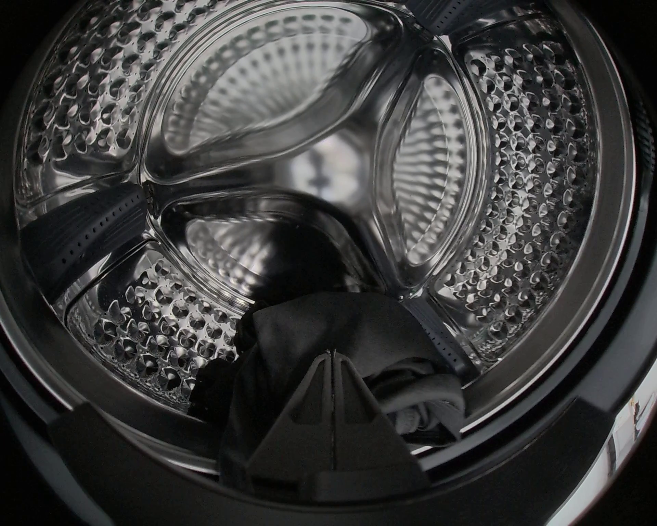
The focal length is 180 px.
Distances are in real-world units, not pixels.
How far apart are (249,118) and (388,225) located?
19.8 cm

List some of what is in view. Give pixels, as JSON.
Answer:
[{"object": "dimpled steel drum", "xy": [526, 137]}]

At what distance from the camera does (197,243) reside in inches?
8.47

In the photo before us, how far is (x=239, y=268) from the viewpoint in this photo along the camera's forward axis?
9.78 inches

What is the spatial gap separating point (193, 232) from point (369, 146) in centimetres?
24.3

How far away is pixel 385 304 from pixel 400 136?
182 millimetres

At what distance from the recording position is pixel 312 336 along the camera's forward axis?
0.088 m

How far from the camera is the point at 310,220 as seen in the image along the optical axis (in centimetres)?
20.4

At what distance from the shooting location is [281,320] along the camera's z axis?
10.0 cm

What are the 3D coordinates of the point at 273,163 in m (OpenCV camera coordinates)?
(-0.056, -0.102, 0.165)

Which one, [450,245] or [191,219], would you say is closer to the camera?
[191,219]

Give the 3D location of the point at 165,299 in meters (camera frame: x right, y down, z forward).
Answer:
(-0.195, 0.044, 0.166)

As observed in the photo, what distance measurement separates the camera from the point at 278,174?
17.2 centimetres

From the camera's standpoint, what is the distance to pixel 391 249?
9.35 inches

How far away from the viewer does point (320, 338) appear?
8.5 centimetres

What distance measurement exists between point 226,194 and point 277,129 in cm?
9.2

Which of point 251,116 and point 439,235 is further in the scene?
point 439,235

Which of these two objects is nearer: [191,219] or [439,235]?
[191,219]
